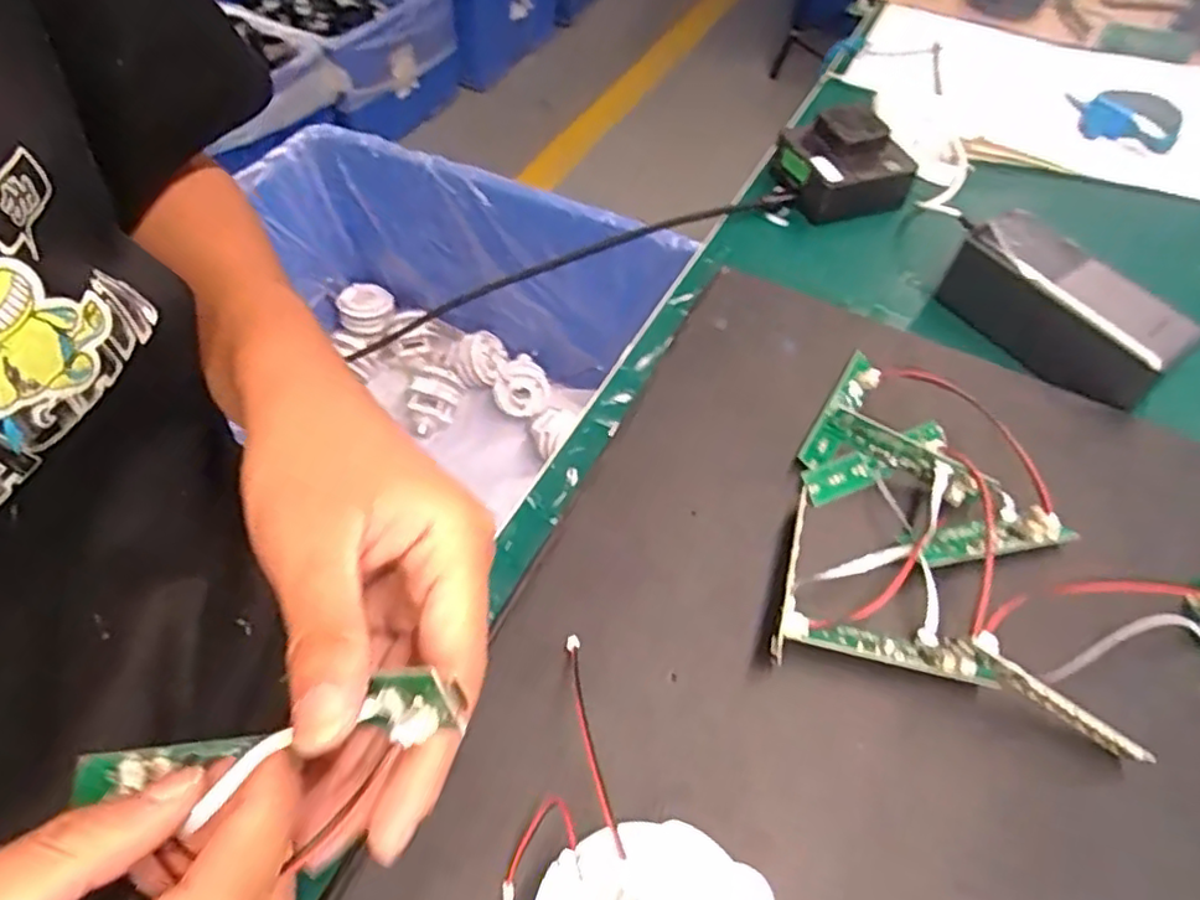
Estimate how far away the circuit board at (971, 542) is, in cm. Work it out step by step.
Edges: (924, 558), (1073, 530)
Physical size ≈ 6.9 cm
Size in pixels = √((1073 − 924)² + (558 − 530)²) = 152 px
Focal length ≈ 740 px
Depth = focal length × physical size / size in pixels = 740 × 6.9 / 152 = 33.6 cm
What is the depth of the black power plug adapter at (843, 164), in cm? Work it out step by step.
Edges: (821, 111), (891, 210)
Physical size ≈ 8.4 cm
Size in pixels = √((891 − 821)² + (210 − 111)²) = 121 px
Depth = focal length × physical size / size in pixels = 740 × 8.4 / 121 = 51.4 cm
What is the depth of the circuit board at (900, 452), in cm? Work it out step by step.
Edges: (805, 479), (966, 474)
Physical size ≈ 7.7 cm
Size in pixels = √((966 − 805)² + (479 − 474)²) = 161 px
Depth = focal length × physical size / size in pixels = 740 × 7.7 / 161 = 35.4 cm
